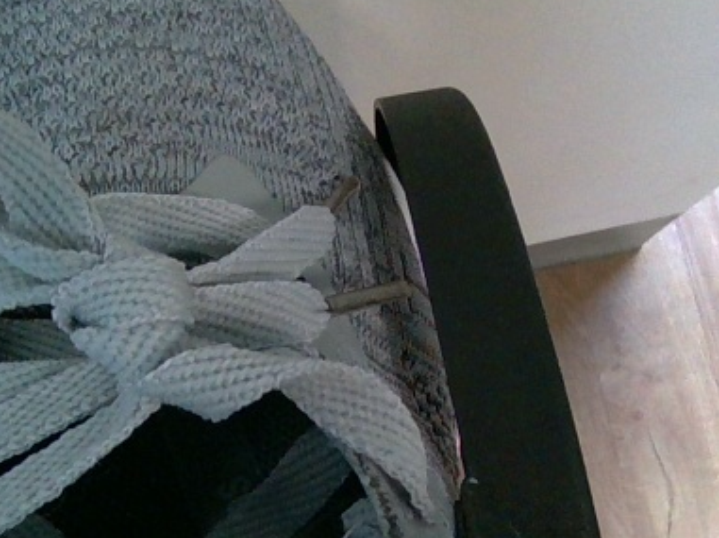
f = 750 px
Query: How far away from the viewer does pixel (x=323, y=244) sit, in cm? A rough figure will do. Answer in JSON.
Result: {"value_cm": 10}
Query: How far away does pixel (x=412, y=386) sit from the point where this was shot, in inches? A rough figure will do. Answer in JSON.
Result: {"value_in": 4}
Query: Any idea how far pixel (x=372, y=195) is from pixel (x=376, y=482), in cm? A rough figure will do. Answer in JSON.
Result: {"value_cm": 6}
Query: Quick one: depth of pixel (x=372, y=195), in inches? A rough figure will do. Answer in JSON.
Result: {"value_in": 5}
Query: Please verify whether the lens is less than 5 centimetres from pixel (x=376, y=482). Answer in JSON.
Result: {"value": false}
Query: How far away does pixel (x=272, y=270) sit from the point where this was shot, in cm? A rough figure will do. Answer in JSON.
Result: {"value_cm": 9}
